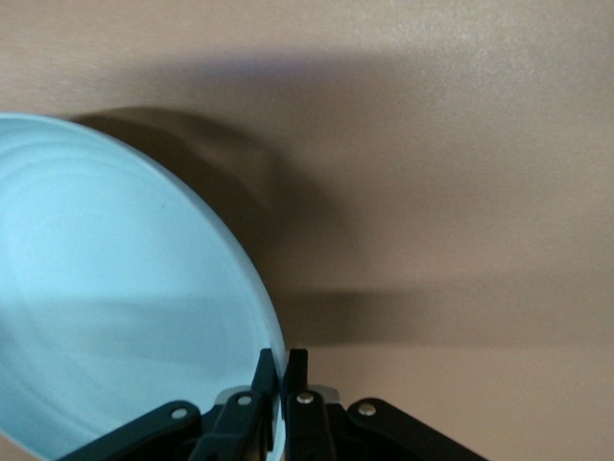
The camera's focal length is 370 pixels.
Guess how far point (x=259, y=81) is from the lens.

5.5 in.

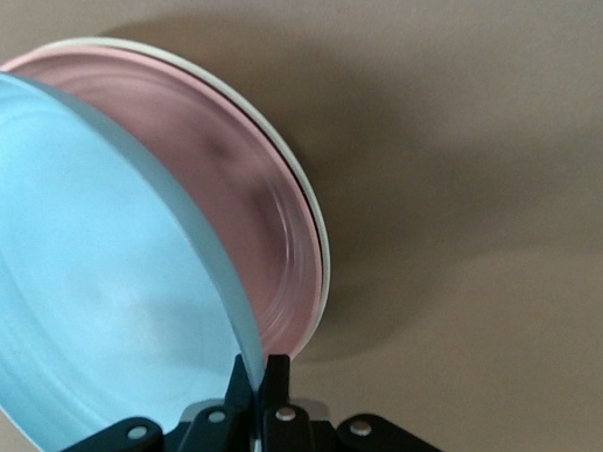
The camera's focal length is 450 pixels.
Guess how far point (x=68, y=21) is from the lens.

7.8 in.

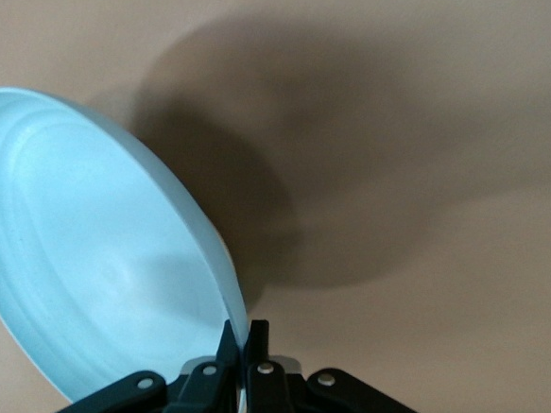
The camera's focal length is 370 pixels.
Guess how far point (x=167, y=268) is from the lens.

8.1 in.

